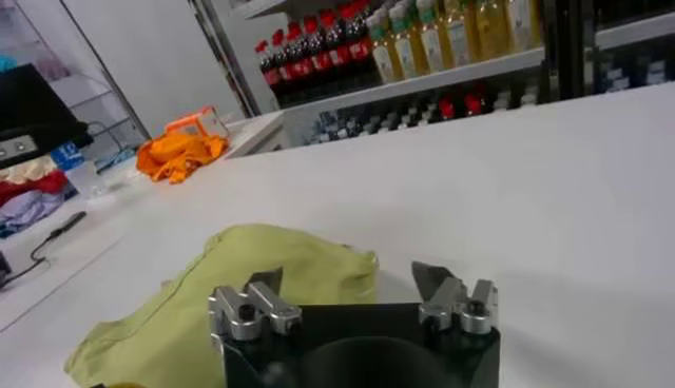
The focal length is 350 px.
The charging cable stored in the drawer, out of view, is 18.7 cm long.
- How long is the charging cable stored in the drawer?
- 18.7 cm
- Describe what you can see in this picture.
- A dark gripper with metal fingers is over a white surface with a green cloth on it, with an orange cloth further back and shelves of bottles behind.
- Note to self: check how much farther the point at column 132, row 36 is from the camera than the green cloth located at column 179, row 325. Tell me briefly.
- The point at column 132, row 36 is farther by 2.04 meters.
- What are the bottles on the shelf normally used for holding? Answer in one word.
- Drinks
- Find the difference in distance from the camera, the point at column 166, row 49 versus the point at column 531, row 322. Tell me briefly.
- Roughly 2.01 meters.
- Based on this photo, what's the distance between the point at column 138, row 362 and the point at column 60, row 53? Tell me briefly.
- Roughly 3.69 meters.
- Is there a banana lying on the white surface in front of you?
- No, there is no banana on the white surface.
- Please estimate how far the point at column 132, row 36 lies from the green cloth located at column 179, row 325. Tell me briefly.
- Around 2.68 meters, point to point.
